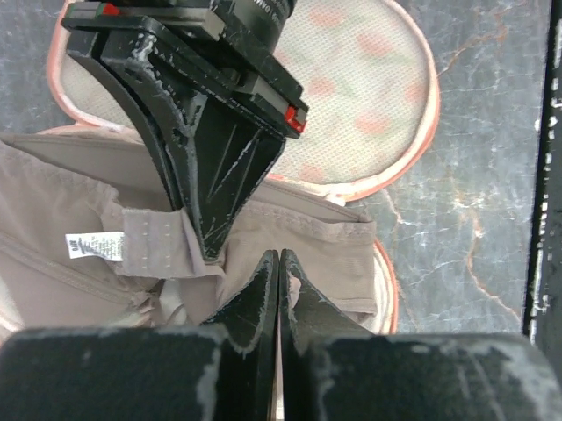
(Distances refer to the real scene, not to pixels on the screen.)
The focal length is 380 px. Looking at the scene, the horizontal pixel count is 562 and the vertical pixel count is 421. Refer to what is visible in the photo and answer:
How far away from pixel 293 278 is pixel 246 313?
28 mm

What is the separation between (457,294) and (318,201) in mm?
140

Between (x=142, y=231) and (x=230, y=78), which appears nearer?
(x=230, y=78)

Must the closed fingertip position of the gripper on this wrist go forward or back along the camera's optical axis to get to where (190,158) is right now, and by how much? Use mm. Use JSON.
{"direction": "forward", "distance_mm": 23}

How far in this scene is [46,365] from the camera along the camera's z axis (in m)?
0.032

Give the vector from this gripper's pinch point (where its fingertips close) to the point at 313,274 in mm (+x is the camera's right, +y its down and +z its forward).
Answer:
(22, 23, 100)

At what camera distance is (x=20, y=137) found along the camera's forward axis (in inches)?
9.59

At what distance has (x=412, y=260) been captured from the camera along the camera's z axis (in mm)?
303

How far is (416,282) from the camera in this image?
301 mm

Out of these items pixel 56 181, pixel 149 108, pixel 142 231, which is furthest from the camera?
pixel 56 181

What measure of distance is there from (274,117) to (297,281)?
0.098m

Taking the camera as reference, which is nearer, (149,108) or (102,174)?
(149,108)

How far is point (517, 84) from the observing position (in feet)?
1.061

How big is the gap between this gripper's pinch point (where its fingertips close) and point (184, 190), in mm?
66

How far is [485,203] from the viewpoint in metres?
0.310

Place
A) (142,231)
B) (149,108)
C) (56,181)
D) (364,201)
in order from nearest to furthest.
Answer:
(149,108) → (142,231) → (56,181) → (364,201)

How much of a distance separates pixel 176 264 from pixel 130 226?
3.0 cm

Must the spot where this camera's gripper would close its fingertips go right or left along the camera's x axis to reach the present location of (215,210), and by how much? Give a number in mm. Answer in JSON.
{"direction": "left", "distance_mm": 34}

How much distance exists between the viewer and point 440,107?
0.318 metres

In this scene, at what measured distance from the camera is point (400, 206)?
308 millimetres

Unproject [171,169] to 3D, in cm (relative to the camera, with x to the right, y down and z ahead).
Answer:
(-5.4, -2.0, 18.7)

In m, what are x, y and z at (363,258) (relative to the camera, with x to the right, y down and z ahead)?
(0.057, 0.033, 0.260)

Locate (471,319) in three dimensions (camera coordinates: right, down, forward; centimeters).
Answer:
(15.2, 8.7, 29.9)

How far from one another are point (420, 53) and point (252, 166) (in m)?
0.202

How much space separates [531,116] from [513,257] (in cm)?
12.2

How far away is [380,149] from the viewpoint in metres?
0.313
